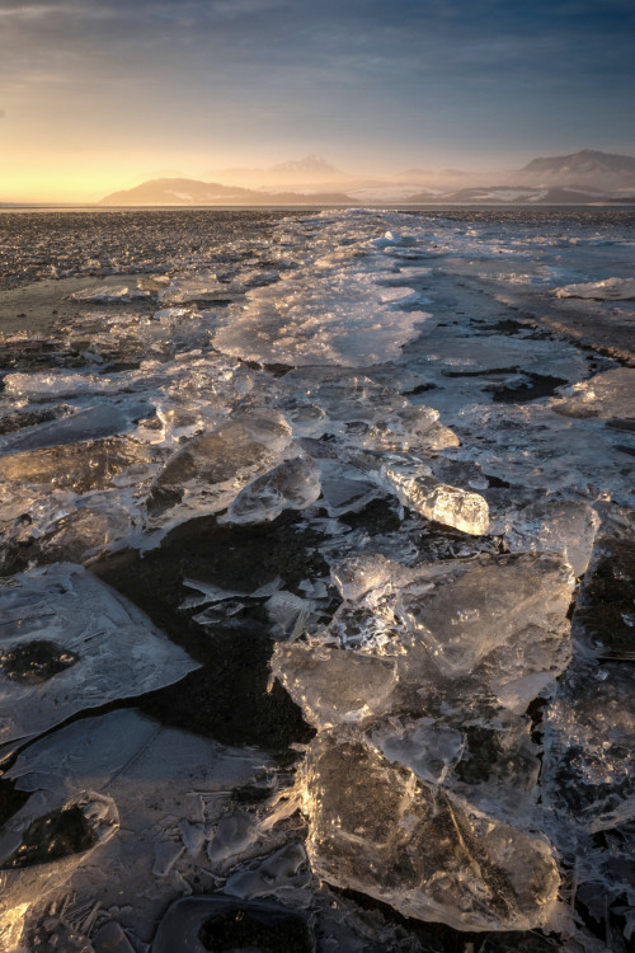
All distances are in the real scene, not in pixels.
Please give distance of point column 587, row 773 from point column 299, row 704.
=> 18.4 inches.
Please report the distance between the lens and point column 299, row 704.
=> 39.4 inches.
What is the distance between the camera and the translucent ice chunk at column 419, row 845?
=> 30.8 inches.
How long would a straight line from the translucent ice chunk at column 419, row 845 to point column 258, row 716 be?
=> 13.1 inches.
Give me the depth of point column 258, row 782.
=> 35.0 inches.
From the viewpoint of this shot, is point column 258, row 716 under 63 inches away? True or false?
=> True.
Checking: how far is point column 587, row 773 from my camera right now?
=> 35.1 inches.
